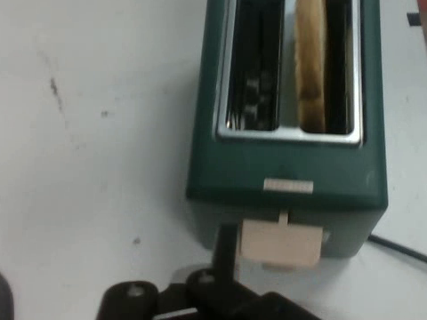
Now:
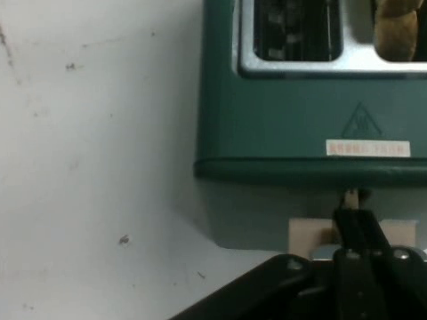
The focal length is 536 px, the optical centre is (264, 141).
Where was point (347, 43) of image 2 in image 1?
[282, 120]
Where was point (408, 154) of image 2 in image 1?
[312, 190]
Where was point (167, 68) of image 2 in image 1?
[175, 117]
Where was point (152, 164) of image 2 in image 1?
[160, 188]
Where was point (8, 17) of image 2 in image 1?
[59, 74]
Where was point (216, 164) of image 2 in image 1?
[199, 191]
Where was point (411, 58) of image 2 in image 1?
[323, 130]
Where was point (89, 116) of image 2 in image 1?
[116, 151]
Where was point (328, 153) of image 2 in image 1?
[265, 187]
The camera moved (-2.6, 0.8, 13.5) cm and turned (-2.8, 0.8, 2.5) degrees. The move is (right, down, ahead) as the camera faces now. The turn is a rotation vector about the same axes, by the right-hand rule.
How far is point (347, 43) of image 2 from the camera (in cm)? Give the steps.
Same point in image 1: (282, 120)
Lens distortion: small
Corrected for the turn = (282, 120) rotated by (2.8, -0.8, -2.5) degrees = (273, 93)
Disparity in x = 273 - 347 = -74 px
Pixels from centre = 273 - 264 = 9 px
Depth = (focal length * move right - pixels from centre * move ahead) / disparity = (536 * (-2.6) - 9 * 13.5) / (-74) = (-1393.6 - 121.5) / (-74) = -1515.1 / (-74) = 20.5 cm
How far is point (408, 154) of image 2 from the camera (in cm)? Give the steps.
Same point in image 1: (312, 190)
Lens distortion: small
Corrected for the turn = (312, 190) rotated by (2.8, -0.8, -2.5) degrees = (306, 162)
Disparity in x = 306 - 408 = -102 px
Pixels from centre = 306 - 264 = 42 px
Depth = (focal length * move right - pixels from centre * move ahead) / disparity = (536 * (-2.6) - 42 * 13.5) / (-102) = (-1393.6 - 567) / (-102) = -1960.6 / (-102) = 19.2 cm
